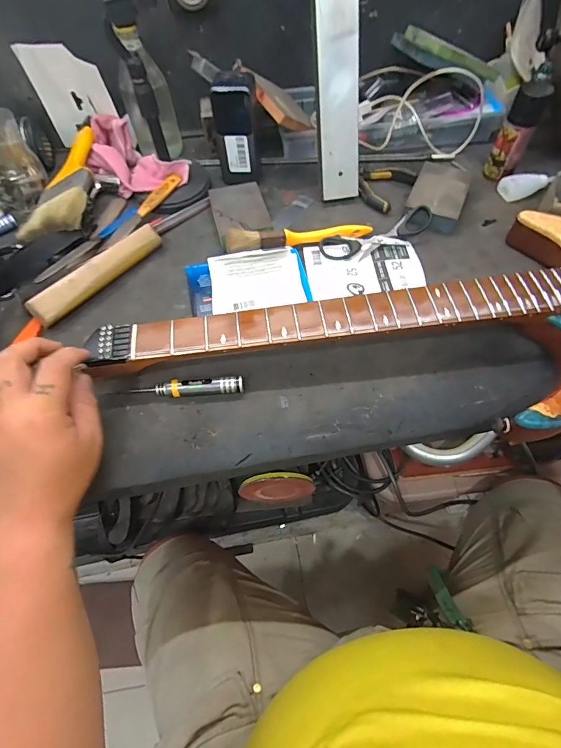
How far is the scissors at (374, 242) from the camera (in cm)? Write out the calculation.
Edges: (324, 256), (432, 219)
Real size across the line of sight ~ 14.8 cm
Size in the image = sqrt((432 - 324)**2 + (256 - 219)**2) = 114 px
Focal length ~ 390 px
Distance from the camera = focal length * real size / size in the image = 390 * 14.8 / 114 = 50.6 cm
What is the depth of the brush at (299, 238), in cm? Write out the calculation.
Edges: (224, 241), (370, 235)
Real size across the line of sight ~ 18.8 cm
Size in the image = sqrt((370 - 224)**2 + (241 - 235)**2) = 146 px
Distance from the camera = focal length * real size / size in the image = 390 * 18.8 / 146 = 50.2 cm
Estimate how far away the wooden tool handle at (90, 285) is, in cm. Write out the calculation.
Edges: (12, 343), (161, 244)
Real size across the line of sight ~ 21.5 cm
Size in the image = sqrt((161 - 12)**2 + (343 - 244)**2) = 179 px
Distance from the camera = focal length * real size / size in the image = 390 * 21.5 / 179 = 46.8 cm
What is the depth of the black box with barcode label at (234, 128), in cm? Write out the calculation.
Edges: (231, 70), (238, 183)
Real size across the line of sight ~ 15.7 cm
Size in the image = sqrt((238 - 231)**2 + (183 - 70)**2) = 113 px
Distance from the camera = focal length * real size / size in the image = 390 * 15.7 / 113 = 54.2 cm
